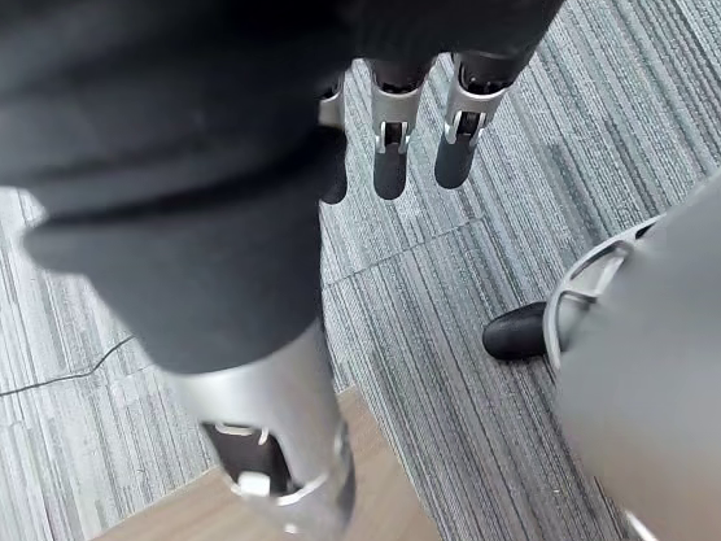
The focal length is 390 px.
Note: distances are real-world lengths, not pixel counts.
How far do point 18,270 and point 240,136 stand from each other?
4.091 feet

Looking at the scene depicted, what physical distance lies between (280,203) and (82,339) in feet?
3.44

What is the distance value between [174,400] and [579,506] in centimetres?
73.1

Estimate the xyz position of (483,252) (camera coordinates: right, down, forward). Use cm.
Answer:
(18.0, -2.7, 59.1)

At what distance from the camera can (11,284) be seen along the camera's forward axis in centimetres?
96.8

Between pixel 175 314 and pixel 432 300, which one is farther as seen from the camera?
pixel 432 300

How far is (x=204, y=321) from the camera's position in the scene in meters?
0.06

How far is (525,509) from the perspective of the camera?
562mm

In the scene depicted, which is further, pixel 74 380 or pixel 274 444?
pixel 74 380

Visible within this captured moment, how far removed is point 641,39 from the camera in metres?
0.53

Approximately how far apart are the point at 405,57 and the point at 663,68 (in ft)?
2.08

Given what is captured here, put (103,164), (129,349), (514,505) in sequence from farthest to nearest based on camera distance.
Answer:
(129,349)
(514,505)
(103,164)

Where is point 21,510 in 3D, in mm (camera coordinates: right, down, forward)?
(-863, 611, 934)

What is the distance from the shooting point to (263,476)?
91 mm

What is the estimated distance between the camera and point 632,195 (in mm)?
529

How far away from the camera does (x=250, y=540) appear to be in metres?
0.32

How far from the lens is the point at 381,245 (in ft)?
2.12

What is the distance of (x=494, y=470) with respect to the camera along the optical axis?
1.896 ft

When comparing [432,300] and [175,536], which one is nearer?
[175,536]

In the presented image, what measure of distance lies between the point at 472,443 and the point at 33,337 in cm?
104.1

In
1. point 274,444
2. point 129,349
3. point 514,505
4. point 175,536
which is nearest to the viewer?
point 274,444

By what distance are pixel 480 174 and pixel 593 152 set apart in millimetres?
144

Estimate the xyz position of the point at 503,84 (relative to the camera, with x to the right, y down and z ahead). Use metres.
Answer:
(0.043, -0.057, 0.124)
